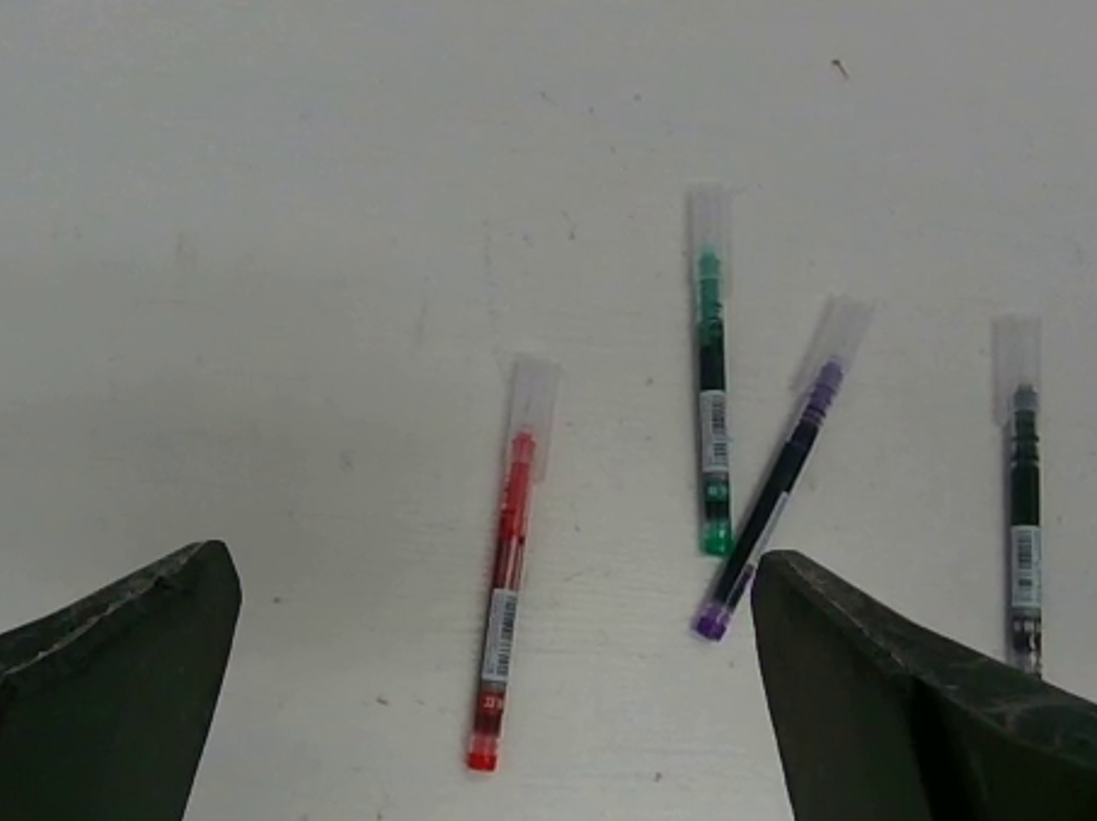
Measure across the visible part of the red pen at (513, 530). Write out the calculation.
Real size ≈ 14.3 cm
Opposite edges: (479, 771), (538, 358)
Size in the image = √((538 − 479)² + (771 − 358)²) = 417 px
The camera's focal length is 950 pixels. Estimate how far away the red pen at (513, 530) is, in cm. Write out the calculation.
Distance = focal length × real size ÷ size in the image = 950 × 14.3 ÷ 417 = 32.6 cm
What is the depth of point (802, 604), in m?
0.12
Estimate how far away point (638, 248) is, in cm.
36.0
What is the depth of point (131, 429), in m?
0.32
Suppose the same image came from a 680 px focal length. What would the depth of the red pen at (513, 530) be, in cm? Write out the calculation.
Distance = focal length × real size ÷ size in the image = 680 × 14.3 ÷ 417 = 23.3 cm
